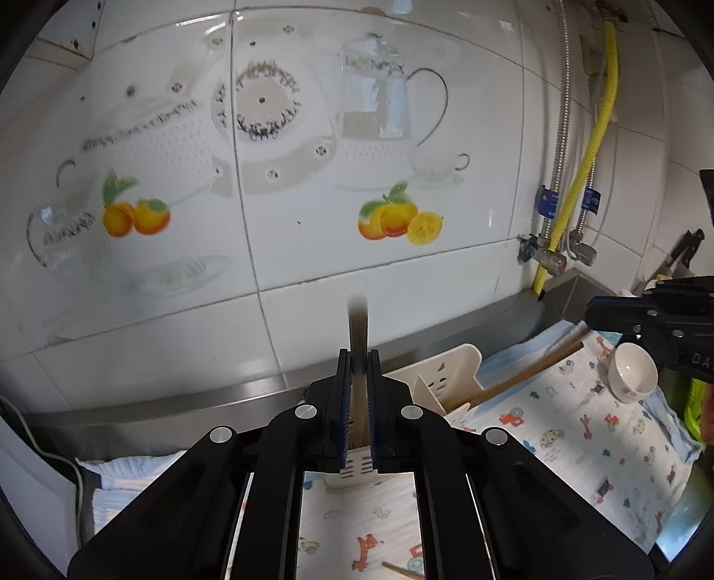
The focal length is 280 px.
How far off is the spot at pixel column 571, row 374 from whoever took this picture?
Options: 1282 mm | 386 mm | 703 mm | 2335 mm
386 mm

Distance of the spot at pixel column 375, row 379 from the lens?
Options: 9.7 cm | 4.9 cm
9.7 cm

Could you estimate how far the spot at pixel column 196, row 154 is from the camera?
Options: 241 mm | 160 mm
160 mm

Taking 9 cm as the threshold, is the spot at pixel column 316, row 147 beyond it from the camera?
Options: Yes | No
Yes

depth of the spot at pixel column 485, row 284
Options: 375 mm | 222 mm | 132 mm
375 mm

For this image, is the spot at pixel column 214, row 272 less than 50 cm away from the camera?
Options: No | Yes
Yes

